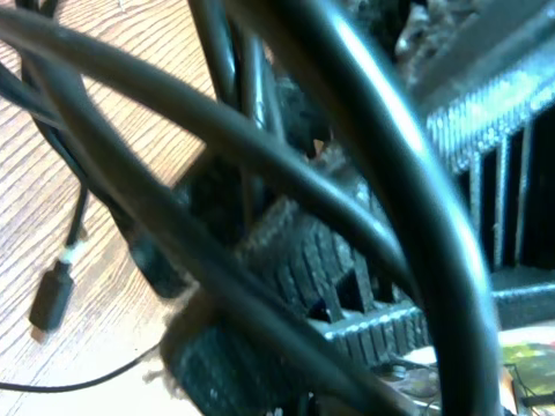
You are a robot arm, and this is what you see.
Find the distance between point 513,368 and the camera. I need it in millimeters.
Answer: 1404 mm.
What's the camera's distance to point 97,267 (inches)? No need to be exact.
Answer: 15 in.
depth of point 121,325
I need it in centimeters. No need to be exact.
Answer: 37 cm.
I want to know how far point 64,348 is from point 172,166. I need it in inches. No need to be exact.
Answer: 9 in.
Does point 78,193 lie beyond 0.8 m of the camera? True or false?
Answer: False.
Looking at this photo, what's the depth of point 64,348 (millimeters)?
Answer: 326 mm.
